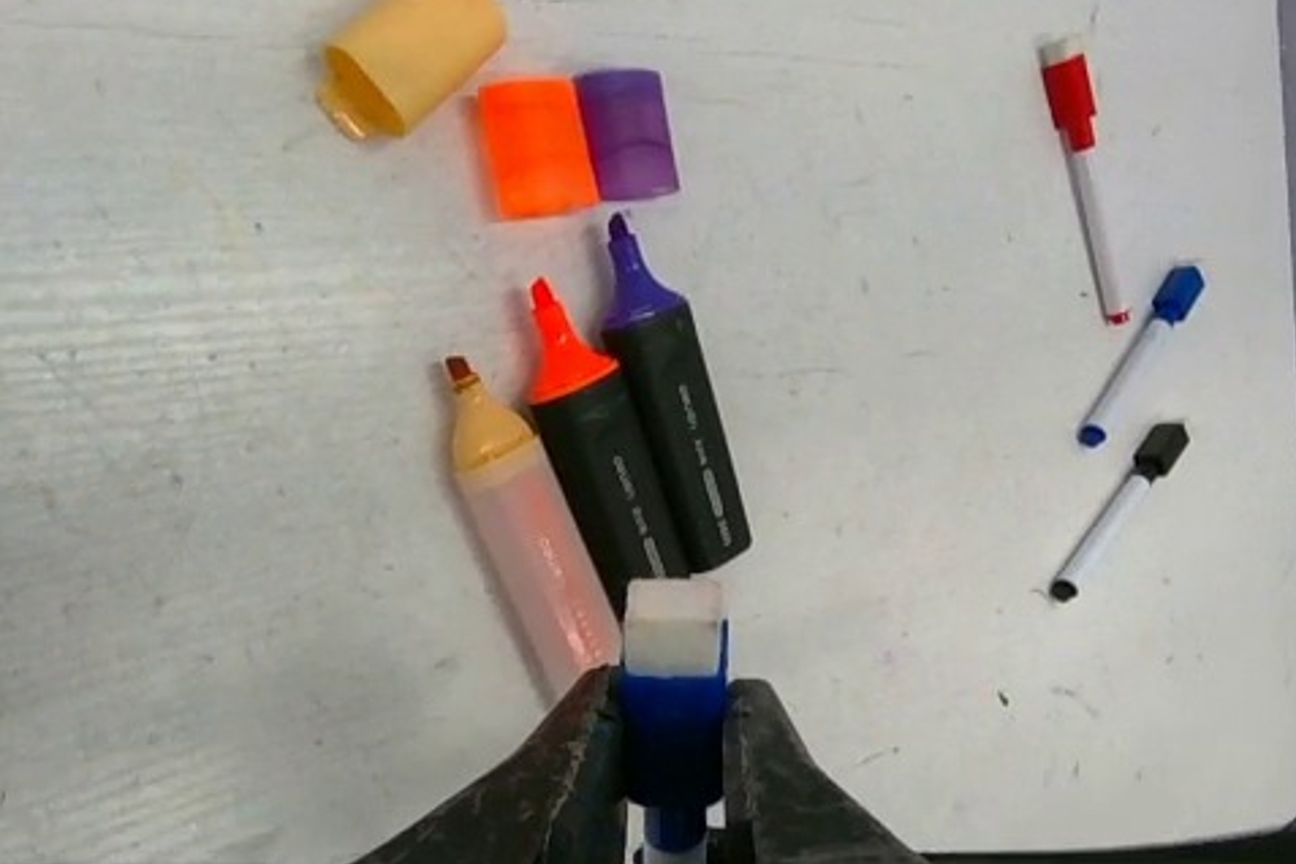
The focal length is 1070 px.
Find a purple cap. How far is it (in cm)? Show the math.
Position in the image: (620, 101)
Opposite edges: (616, 68), (638, 196)
Size in the image = sqrt((638 - 616)^2 + (196 - 68)^2) = 130 px
Actual size: about 3.2 cm
Depth = focal length * actual size / size in the image = 1070 * 3.2 / 130 = 26.3 cm
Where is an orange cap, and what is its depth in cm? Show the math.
Position in the image: (531, 120)
Opposite edges: (521, 79), (551, 212)
Size in the image = sqrt((551 - 521)^2 + (212 - 79)^2) = 136 px
Actual size: about 3.1 cm
Depth = focal length * actual size / size in the image = 1070 * 3.1 / 136 = 24.4 cm
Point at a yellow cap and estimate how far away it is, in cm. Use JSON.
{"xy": [398, 61], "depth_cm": 23.2}
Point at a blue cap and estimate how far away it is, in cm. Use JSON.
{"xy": [1177, 297], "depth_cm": 45.7}
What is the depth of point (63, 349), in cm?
21.2
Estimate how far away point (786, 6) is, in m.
0.323
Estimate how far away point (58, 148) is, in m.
0.209
